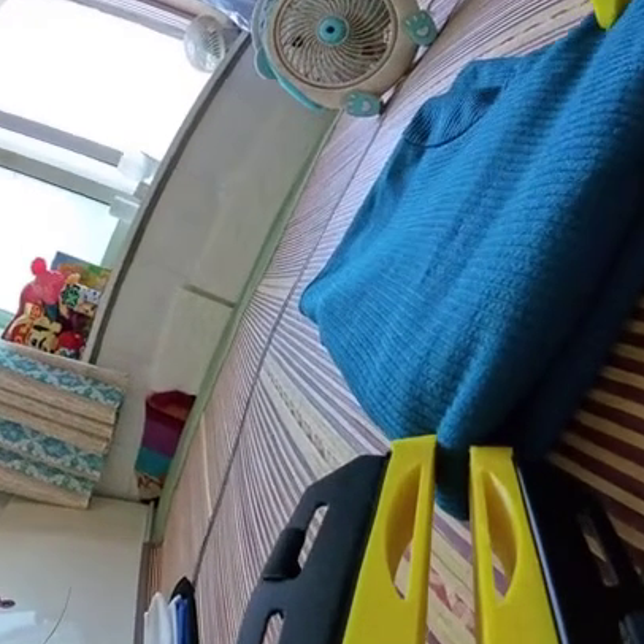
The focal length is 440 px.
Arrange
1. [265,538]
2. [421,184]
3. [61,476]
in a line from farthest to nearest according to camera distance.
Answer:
[61,476] → [265,538] → [421,184]

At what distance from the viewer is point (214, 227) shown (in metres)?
2.270

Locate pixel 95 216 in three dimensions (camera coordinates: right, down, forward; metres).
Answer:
(-1.299, -0.647, 2.469)

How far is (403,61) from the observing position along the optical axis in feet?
3.246

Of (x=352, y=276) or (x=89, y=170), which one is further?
(x=89, y=170)

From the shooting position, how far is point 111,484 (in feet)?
7.393

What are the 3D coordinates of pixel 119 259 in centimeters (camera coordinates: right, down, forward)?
(-101.6, -34.8, 220.6)

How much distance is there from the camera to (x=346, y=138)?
134.9 centimetres

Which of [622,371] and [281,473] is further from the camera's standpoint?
[281,473]

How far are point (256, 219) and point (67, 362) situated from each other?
1.165 m

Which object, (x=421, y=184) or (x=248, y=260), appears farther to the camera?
(x=248, y=260)

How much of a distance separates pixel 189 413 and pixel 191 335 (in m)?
0.394

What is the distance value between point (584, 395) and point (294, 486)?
376mm

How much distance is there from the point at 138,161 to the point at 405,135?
2190 millimetres

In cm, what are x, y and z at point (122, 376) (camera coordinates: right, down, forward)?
(-102.0, 22.6, 220.4)

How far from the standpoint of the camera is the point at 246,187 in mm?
2270

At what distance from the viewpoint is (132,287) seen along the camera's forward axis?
2231 mm

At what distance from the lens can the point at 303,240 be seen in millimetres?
1170

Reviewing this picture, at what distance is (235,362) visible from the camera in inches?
58.00

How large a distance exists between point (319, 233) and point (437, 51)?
45.5cm

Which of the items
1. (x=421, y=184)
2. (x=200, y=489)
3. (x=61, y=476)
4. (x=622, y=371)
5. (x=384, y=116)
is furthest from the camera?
(x=61, y=476)

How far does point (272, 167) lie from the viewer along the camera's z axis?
2.276 meters

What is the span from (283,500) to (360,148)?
84.4cm
